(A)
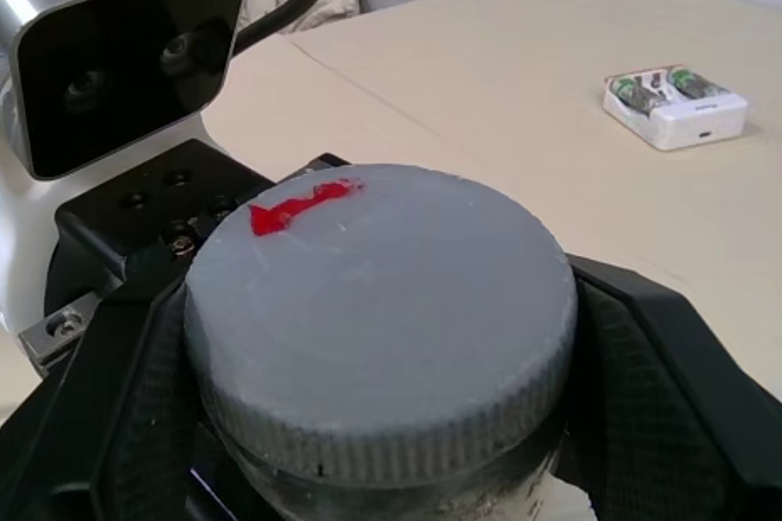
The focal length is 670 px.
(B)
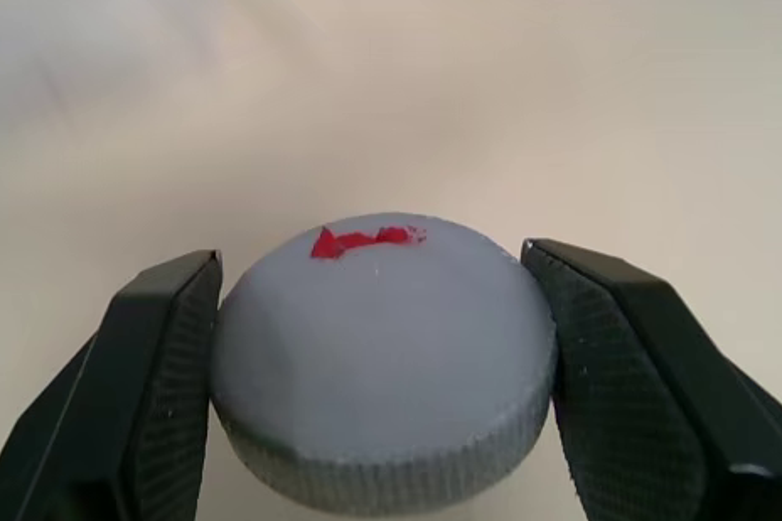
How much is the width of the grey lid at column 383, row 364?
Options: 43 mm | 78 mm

43 mm

